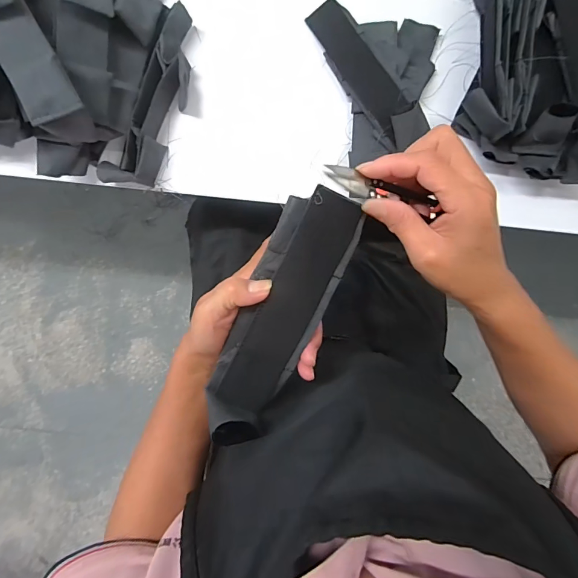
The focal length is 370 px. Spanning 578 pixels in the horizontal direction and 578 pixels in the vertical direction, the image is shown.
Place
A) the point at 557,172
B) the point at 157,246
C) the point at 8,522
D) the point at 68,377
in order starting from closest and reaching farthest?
the point at 557,172, the point at 157,246, the point at 68,377, the point at 8,522

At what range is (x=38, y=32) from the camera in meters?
0.291

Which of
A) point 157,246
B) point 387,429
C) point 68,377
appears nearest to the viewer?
point 387,429

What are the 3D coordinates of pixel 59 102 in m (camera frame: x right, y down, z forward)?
(-0.202, -0.166, 0.296)

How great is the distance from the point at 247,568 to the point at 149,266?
119.1cm

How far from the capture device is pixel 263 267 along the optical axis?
25.5cm

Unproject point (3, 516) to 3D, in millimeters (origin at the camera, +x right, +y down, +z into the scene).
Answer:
(-1183, 919, 1598)

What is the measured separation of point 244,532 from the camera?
0.216 meters

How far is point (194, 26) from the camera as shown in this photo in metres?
0.386

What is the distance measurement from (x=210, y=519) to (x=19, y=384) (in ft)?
5.076

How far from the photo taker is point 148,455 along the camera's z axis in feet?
1.047

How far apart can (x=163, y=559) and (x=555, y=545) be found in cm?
20.7

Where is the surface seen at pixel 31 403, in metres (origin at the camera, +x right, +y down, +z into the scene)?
(-0.991, 0.424, 1.434)

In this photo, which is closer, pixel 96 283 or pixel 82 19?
pixel 82 19

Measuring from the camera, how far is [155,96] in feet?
1.204

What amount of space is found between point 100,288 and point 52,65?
3.591 feet

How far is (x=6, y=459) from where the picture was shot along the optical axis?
1.546 m

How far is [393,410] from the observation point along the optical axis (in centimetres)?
24.7

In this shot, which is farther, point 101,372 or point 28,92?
point 101,372

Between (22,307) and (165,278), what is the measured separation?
0.542 meters

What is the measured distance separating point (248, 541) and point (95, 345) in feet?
4.330

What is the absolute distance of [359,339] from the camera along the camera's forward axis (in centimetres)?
45.8
